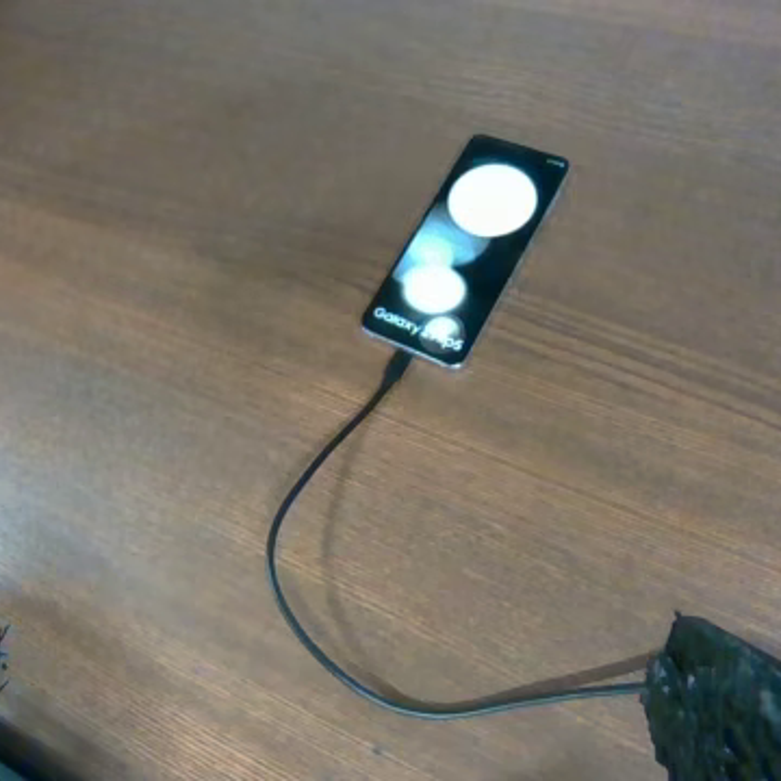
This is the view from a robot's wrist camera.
(1) Need depth of the phone from the camera. Use metres. Format: JSON
Solution: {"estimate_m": 0.444}
(2) How far must I translate sideways so my jaws align with the phone? Use metres. Format: JSON Positive means right.
Solution: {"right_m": 0.066}
